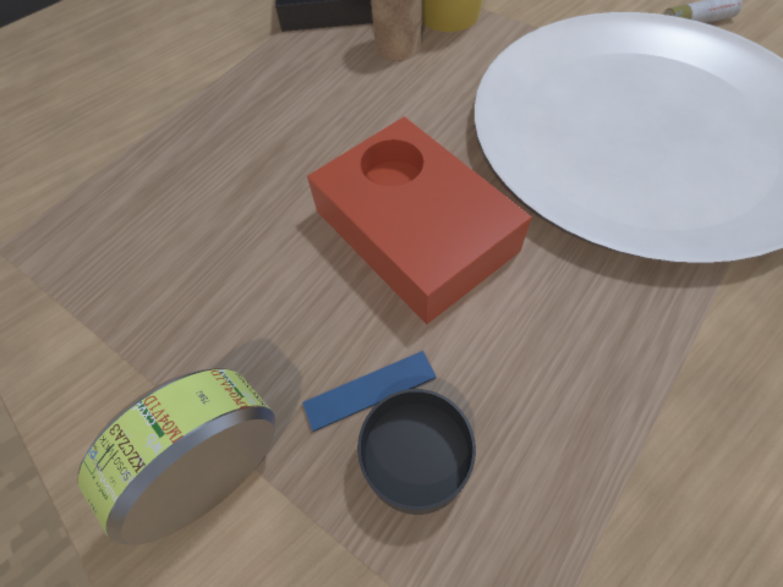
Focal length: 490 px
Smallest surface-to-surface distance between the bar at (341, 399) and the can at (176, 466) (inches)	0.9
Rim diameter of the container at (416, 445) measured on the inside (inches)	2.2
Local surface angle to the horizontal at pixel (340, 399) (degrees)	0
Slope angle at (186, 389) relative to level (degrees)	32
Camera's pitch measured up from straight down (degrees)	30
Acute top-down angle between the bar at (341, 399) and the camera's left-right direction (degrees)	23
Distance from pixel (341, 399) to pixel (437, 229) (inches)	4.6
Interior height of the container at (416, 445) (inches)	0.8
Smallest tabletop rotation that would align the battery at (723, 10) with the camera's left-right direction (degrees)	14
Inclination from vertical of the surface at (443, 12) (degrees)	8
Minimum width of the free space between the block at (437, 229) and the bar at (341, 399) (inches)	0.7
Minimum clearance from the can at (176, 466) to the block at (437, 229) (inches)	4.1
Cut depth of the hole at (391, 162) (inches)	0.8
